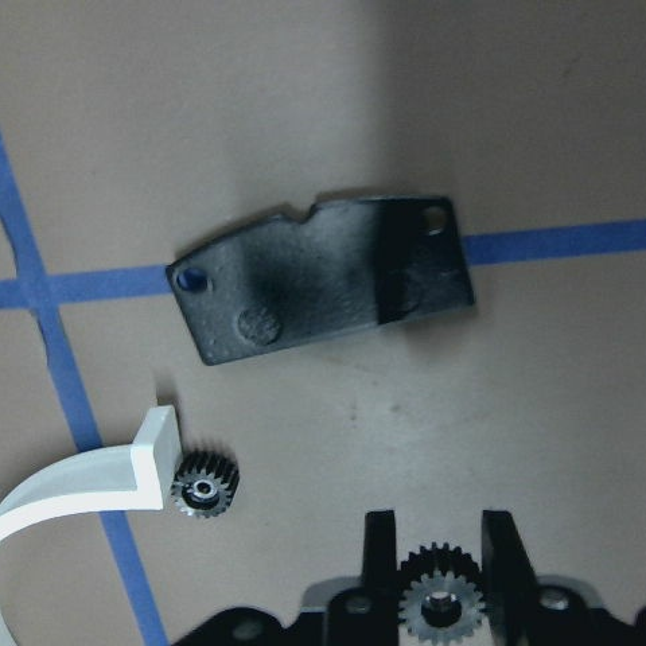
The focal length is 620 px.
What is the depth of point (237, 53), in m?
0.174
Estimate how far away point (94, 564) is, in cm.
24.1
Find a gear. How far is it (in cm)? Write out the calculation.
Location: (207, 477)
Endpoints: (194, 516), (215, 452)
Size in pixels = √((215 - 194)² + (516 - 452)²) = 67 px
Actual size ≈ 2.3 cm
Distance = focal length × actual size / size in pixels = 620 × 2.3 / 67 = 21.3 cm
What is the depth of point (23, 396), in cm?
21.3
